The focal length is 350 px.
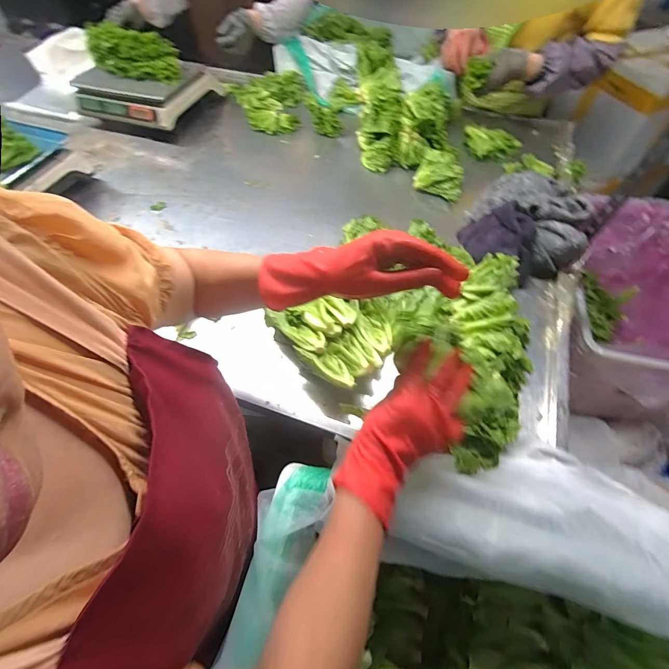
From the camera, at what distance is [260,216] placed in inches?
32.59

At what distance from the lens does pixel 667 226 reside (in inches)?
42.75

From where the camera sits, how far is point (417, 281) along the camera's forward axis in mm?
330

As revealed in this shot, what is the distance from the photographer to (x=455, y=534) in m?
0.384

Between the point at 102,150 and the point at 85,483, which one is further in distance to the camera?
the point at 102,150

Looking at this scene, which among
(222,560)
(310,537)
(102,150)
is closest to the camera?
(222,560)

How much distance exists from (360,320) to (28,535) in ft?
1.595

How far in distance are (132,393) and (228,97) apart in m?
1.250

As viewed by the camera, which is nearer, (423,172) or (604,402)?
(423,172)

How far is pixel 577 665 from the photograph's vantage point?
0.391 m

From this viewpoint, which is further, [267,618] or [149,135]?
[149,135]

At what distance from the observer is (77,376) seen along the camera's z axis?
215mm

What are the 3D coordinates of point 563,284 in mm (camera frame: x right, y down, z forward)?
(445, -96, 670)

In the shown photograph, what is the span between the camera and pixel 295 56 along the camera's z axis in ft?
3.850

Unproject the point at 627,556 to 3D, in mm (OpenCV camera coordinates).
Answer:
(318, 241, 375)

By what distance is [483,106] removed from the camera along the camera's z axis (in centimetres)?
104.2

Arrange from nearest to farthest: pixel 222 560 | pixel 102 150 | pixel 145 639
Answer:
pixel 145 639
pixel 222 560
pixel 102 150

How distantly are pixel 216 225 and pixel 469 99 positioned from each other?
0.850 metres

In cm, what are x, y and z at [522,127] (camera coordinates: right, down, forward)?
(55.2, -60.9, 101.6)

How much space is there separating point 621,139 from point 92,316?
183.1 cm

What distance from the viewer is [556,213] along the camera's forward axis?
2.142ft

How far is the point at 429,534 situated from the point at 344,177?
0.813 meters

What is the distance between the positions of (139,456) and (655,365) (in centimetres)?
102.5
